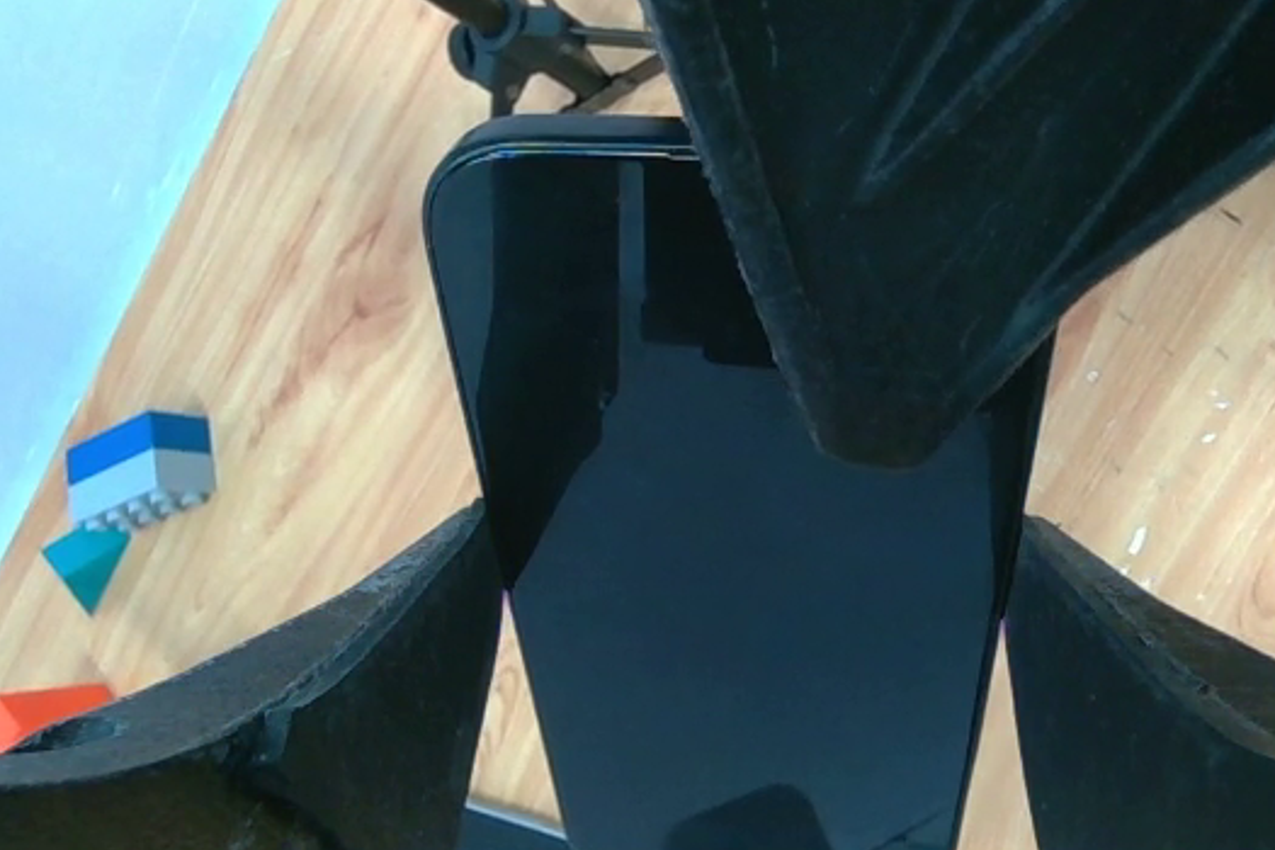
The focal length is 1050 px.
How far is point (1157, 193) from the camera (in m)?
0.080
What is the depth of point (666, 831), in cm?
18.0
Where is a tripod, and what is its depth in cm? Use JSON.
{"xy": [516, 42], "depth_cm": 36.7}
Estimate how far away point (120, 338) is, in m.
0.559
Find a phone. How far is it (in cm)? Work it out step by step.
Pixel: (758, 584)
Edge pixels: (484, 486), (1018, 518)
Span in pixels = √((1018 − 484)² + (518 − 486)²) = 535 px
Real span ≈ 6.8 cm
Depth = focal length × real span / span in pixels = 1050 × 6.8 / 535 = 13.3 cm
